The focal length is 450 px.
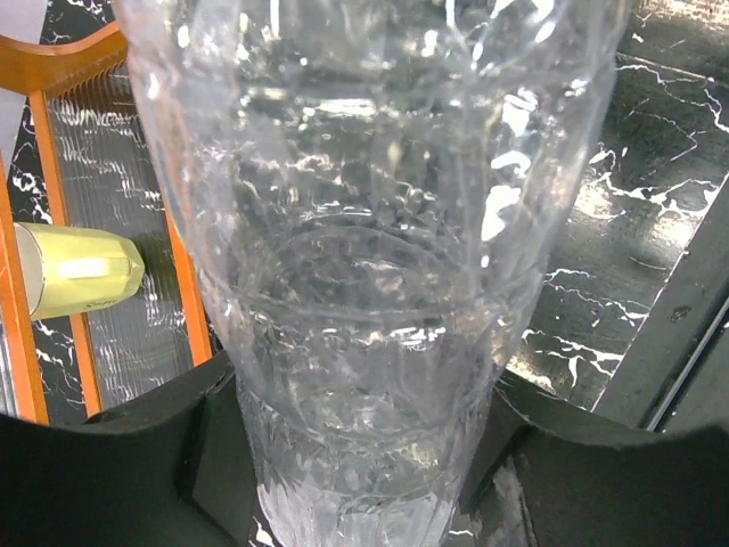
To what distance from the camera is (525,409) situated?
0.080 meters

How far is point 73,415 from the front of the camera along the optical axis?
1.766ft

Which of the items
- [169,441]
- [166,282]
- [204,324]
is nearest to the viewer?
[169,441]

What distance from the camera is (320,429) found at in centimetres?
8.9

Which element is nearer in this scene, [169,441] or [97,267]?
[169,441]

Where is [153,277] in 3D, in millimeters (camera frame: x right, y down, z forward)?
(-229, 0, 476)

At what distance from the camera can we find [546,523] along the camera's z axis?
6.7 centimetres

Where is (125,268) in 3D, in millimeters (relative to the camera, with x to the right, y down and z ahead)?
(-233, -9, 428)

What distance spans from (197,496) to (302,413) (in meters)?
0.023

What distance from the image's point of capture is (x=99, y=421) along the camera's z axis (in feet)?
0.231

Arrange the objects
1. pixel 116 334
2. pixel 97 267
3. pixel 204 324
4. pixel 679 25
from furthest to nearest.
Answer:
pixel 116 334, pixel 204 324, pixel 97 267, pixel 679 25

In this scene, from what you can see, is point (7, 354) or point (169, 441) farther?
point (7, 354)

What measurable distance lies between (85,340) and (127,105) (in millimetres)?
264

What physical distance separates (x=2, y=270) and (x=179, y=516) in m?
0.345

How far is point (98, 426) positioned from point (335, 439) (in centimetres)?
4.2

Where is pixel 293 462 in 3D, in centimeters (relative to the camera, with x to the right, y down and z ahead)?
(-1.6, 4.1, 9.7)

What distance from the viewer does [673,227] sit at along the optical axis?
11.98 inches

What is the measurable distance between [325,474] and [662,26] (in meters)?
0.364

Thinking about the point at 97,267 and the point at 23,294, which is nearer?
the point at 23,294

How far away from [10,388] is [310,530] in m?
0.349

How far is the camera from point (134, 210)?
48.1cm

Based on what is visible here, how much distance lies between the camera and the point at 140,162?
475 millimetres

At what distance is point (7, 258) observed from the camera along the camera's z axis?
323 mm
